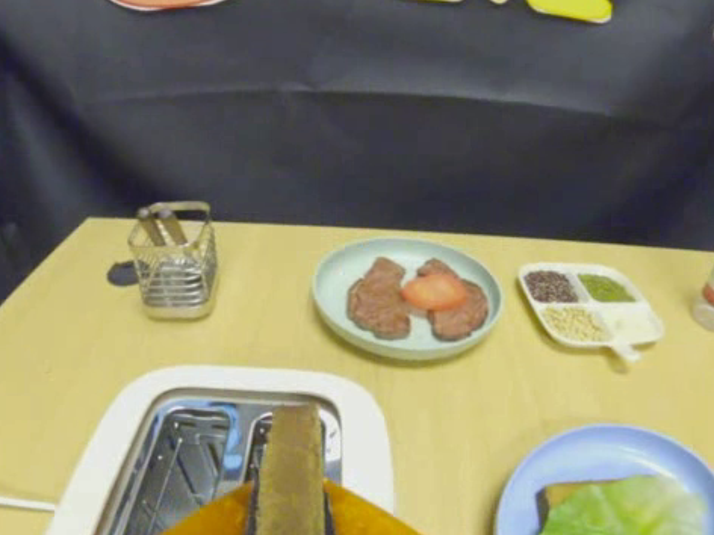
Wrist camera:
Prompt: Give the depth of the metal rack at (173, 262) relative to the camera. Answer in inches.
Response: 17.6 in

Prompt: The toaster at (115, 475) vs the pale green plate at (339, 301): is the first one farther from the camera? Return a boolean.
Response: false

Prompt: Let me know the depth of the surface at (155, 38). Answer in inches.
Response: 23.9 in

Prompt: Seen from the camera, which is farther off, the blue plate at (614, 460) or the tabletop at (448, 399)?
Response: the tabletop

